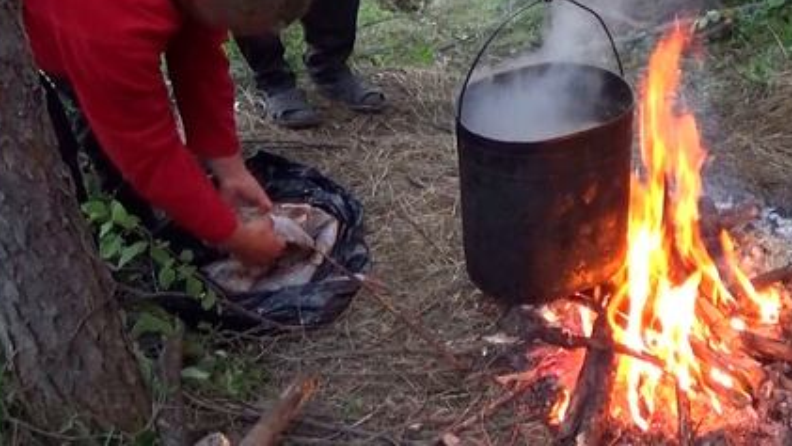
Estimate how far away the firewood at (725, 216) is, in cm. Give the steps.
Endpoints: (699, 213), (759, 213)
Real span ≈ 21.0 cm
Span in the image = 759 - 699 = 60 px
Focal length ≈ 940 px
Distance = focal length · real span / span in the image = 940 · 21.0 / 60 = 329.0 cm
